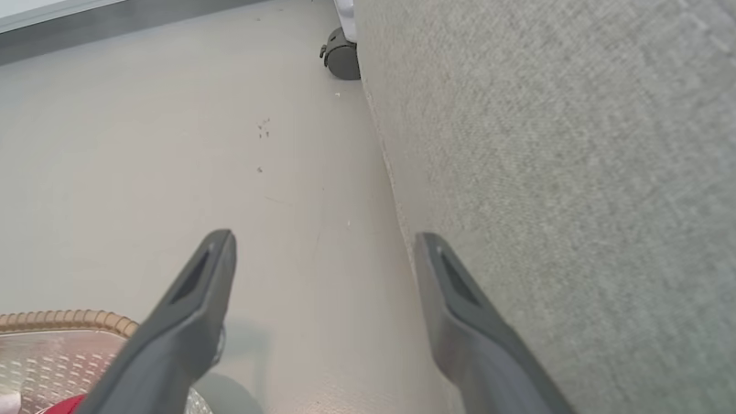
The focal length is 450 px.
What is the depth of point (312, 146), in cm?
50.5
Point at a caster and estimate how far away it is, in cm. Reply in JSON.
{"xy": [343, 58], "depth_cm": 53.1}
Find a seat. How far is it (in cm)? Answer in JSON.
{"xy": [637, 155], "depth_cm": 9.1}
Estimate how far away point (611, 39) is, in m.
0.100
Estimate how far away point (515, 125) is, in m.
0.124
